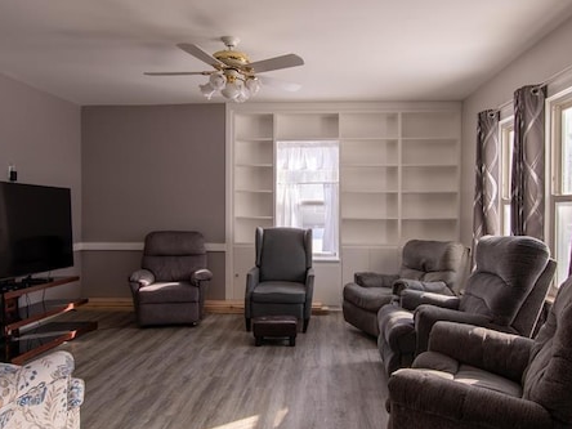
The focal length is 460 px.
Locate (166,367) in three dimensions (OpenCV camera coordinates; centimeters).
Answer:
(-97, 125, 374)

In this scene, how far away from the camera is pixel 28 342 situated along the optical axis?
415 cm

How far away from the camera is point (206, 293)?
5761 millimetres

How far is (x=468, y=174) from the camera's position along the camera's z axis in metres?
5.49

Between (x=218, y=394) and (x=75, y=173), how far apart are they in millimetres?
3988

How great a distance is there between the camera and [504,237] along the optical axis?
9.60 ft

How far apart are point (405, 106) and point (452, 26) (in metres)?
2.37

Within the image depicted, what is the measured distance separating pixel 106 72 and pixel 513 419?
14.7ft

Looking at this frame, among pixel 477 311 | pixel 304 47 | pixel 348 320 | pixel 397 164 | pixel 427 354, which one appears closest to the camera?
pixel 427 354

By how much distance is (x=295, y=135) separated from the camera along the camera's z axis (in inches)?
238

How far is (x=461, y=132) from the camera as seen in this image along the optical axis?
5.77 metres

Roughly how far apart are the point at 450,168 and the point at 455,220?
67 centimetres

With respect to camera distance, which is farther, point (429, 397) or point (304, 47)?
point (304, 47)

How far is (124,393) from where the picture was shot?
10.5 ft

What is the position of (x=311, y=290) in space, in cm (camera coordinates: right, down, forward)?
(27, 81, 488)

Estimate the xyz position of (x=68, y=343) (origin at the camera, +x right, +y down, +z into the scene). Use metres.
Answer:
(-2.09, 1.24, 4.46)

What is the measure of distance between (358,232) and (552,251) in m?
2.76

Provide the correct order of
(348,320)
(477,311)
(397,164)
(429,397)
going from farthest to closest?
(397,164) > (348,320) > (477,311) > (429,397)

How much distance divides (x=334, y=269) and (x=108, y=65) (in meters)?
3.40

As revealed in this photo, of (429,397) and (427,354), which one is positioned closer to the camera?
(429,397)

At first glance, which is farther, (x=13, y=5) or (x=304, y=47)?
(x=304, y=47)

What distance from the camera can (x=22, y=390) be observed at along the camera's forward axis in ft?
6.45

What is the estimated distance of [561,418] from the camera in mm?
1518
